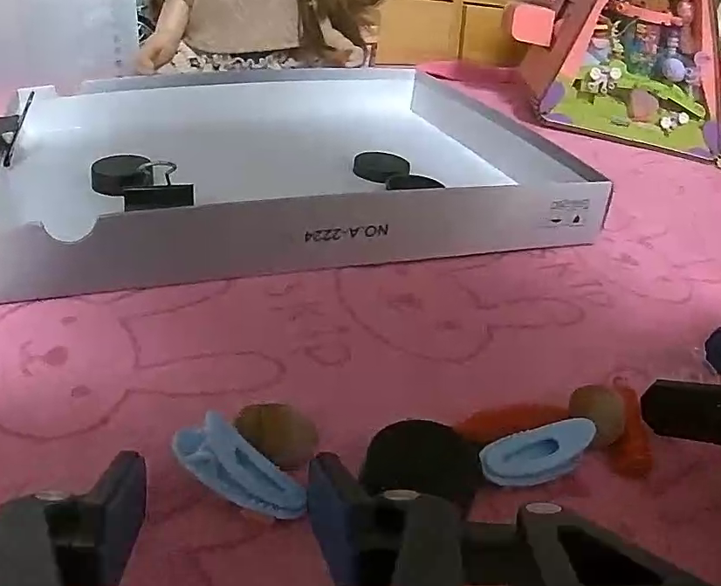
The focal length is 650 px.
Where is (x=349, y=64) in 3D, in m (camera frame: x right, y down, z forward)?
(-0.004, -0.187, 0.514)

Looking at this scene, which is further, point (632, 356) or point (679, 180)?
point (679, 180)

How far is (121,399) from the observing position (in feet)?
0.647

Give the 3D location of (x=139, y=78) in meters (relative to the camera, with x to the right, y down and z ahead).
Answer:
(-0.149, -0.151, 0.417)

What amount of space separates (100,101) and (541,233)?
11.75 inches

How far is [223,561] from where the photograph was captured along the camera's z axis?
0.500 feet

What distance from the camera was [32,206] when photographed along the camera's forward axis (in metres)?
0.295

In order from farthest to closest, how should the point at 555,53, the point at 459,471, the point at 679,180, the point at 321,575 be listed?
the point at 555,53 > the point at 679,180 > the point at 459,471 > the point at 321,575

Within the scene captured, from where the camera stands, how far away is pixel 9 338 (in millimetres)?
214

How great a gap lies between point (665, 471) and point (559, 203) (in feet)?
0.502

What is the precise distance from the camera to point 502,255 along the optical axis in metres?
0.315

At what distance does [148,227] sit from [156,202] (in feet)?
0.199

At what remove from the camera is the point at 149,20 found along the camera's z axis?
475 millimetres

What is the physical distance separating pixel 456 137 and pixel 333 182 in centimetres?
13.5

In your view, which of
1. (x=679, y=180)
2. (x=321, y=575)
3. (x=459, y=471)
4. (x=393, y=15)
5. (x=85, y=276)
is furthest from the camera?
(x=393, y=15)

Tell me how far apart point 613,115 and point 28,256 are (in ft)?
1.577

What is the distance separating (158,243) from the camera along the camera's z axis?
0.241 metres

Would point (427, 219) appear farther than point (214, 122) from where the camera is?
No

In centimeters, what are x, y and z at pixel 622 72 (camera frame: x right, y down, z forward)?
(23.3, -18.7, 50.9)

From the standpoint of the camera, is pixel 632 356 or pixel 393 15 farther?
pixel 393 15

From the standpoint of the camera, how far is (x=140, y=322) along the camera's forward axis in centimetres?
23.2

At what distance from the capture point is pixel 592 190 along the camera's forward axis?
1.050 feet

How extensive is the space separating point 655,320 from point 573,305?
4.3cm
